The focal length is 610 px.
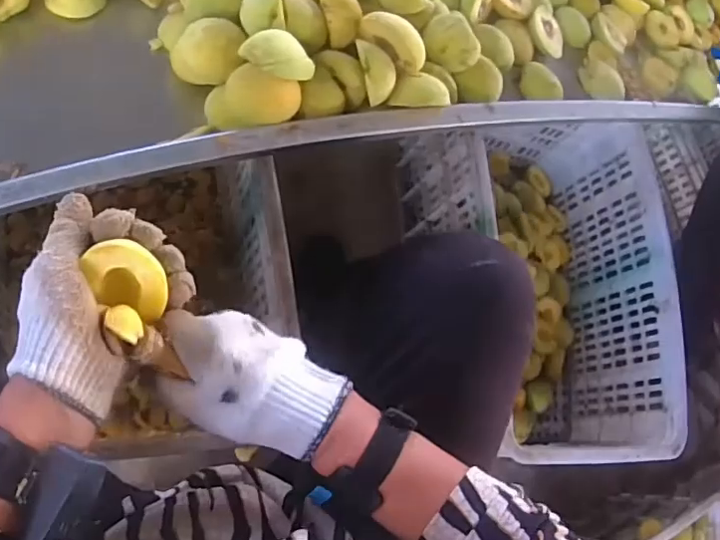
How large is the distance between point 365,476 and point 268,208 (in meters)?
0.359

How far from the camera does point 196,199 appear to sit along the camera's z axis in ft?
2.725

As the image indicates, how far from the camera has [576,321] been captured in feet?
3.513

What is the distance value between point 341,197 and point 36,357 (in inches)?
27.76

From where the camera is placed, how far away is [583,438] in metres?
0.997

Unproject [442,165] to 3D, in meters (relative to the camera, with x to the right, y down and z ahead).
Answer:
(0.130, -0.153, 0.901)

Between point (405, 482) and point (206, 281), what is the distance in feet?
1.678

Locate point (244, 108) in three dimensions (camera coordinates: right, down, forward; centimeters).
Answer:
(-8.7, -13.4, 49.4)

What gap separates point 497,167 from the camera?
1.087 m

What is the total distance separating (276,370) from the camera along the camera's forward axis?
1.243 feet

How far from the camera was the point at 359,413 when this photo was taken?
0.380 metres

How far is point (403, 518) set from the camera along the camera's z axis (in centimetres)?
36.1

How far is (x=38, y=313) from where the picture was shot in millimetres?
320

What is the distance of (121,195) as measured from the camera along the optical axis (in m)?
0.796

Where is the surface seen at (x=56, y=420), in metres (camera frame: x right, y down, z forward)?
(-0.171, 0.085, 0.310)
